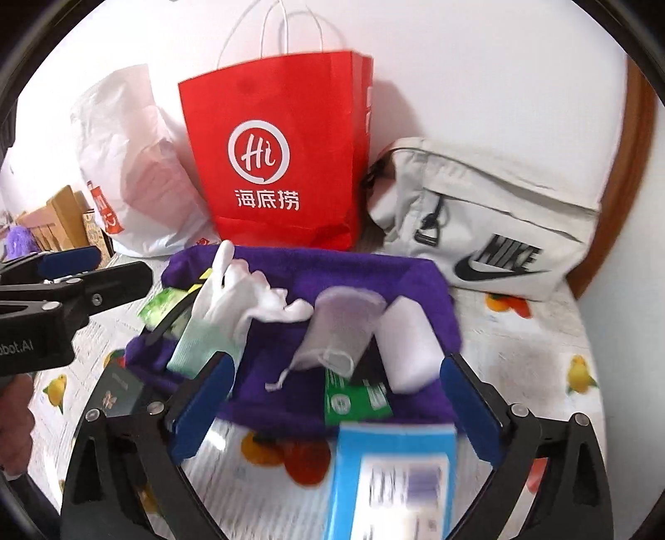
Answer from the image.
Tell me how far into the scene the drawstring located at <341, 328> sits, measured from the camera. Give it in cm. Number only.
25.1
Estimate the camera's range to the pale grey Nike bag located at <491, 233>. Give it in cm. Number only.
25.9
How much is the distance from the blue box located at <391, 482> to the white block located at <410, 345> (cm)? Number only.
11.5
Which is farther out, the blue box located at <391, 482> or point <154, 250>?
point <154, 250>
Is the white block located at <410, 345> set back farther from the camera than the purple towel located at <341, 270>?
no
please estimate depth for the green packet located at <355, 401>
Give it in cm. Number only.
19.8
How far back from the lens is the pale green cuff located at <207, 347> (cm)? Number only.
21.8
